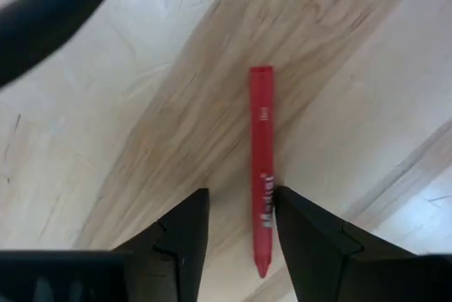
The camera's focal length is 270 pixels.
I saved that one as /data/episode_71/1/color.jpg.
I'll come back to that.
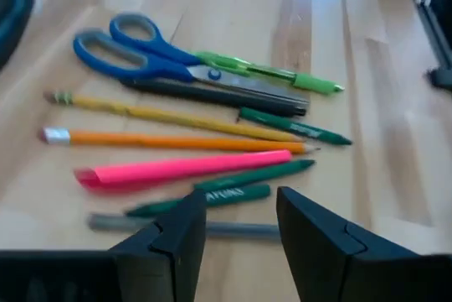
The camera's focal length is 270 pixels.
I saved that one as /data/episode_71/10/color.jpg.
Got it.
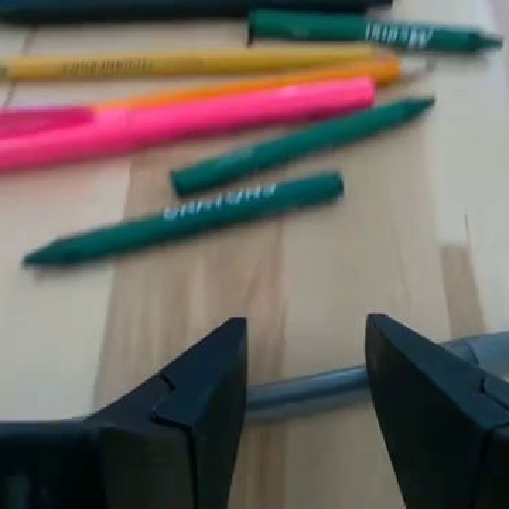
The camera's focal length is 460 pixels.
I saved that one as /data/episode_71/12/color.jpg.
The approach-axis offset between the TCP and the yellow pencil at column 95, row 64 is 5 cm.
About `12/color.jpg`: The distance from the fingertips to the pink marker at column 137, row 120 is 8 cm.
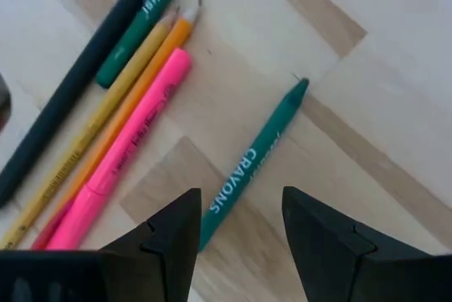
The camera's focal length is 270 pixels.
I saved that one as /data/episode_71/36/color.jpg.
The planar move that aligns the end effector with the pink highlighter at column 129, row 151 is 5 cm left and 1 cm up.
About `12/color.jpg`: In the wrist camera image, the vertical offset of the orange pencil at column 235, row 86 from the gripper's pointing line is 6 cm up.
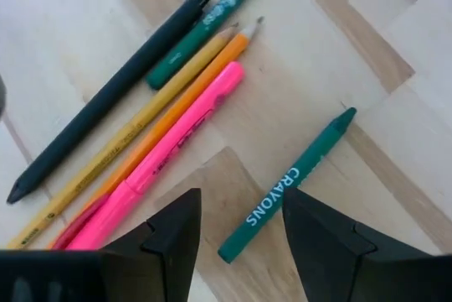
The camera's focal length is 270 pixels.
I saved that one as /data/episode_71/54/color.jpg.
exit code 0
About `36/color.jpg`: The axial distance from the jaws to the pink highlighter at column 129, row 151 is 2 cm.
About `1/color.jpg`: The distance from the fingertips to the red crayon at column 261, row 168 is 2 cm.
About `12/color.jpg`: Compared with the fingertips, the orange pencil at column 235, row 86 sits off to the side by 2 cm left.
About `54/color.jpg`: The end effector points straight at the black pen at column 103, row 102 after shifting 7 cm left and 3 cm up.
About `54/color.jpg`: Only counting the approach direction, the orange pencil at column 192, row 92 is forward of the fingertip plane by 4 cm.
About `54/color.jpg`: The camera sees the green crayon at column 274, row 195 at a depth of 12 cm.
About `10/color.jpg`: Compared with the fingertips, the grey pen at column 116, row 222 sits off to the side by 7 cm left.
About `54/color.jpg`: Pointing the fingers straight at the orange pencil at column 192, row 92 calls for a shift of 2 cm left and 4 cm up.
